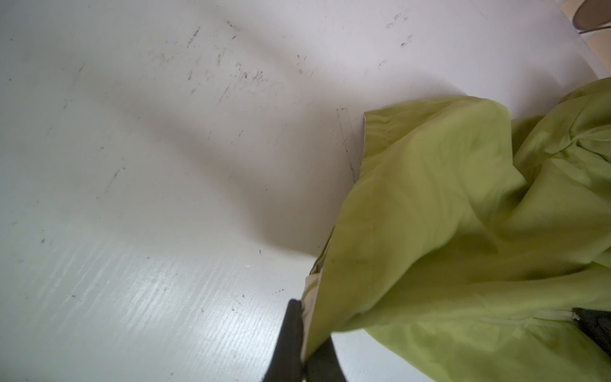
In the real scene, the point at (265,121) and the point at (346,86) are separated by 3.6in, point to point.
In camera coordinates, the point at (323,80) has a depth of 8.1in.
Of the point at (346,86) and the point at (265,121), the more distant from the viewpoint is the point at (346,86).
Measured from the camera, the point at (554,52) sits behind the point at (323,221) by 6.0in.
The distance of the point at (554,52) from the point at (323,80) is about 17.0in.
The camera is separated from the point at (386,51) by 9.2in.
